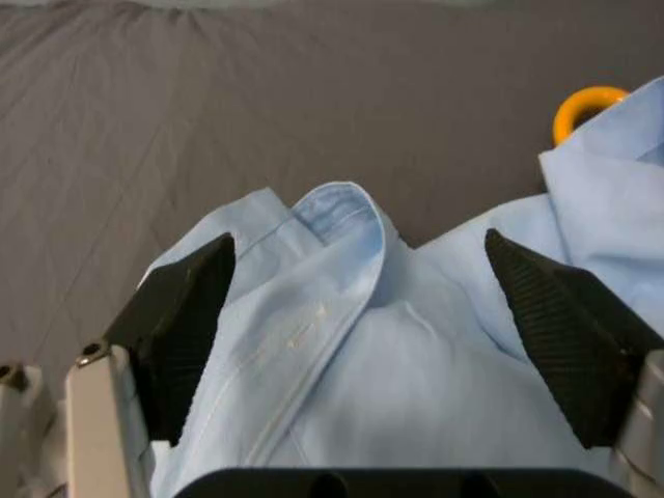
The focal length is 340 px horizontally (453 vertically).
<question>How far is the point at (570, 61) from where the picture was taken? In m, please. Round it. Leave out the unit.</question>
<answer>0.26</answer>
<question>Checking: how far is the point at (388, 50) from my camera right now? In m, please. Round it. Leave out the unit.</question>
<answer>0.31</answer>
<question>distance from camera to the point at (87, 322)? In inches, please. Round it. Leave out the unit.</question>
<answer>11</answer>
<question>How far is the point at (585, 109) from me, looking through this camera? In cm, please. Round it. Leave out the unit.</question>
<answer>21</answer>
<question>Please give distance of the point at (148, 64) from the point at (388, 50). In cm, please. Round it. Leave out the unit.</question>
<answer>29</answer>
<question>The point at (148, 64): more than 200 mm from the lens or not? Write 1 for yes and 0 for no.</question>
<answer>1</answer>
